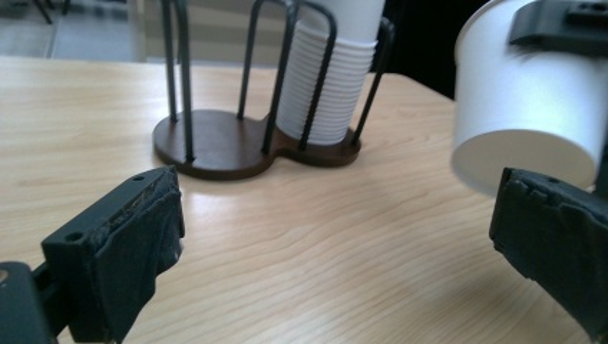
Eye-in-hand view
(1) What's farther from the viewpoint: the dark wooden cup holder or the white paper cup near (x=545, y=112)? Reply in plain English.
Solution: The dark wooden cup holder is the farther one.
